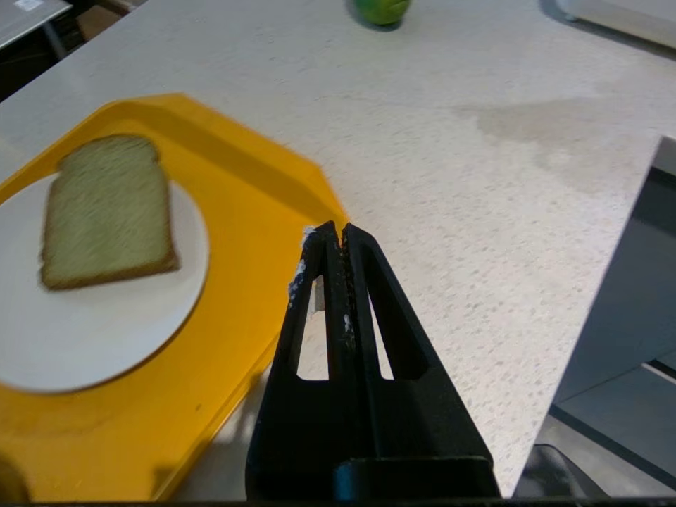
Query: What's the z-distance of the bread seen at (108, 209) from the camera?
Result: 14.4 inches, roughly.
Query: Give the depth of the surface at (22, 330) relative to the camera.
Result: It's about 12.9 inches away.
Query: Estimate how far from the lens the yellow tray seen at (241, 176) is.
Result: Looks like 16.7 inches.
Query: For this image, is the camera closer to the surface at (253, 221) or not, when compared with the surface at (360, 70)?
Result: Yes.
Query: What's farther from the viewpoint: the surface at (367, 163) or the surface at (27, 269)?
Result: The surface at (367, 163) is farther.
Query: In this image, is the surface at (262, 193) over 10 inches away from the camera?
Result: Yes.
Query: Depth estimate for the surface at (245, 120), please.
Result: It's roughly 18.4 inches from the lens.
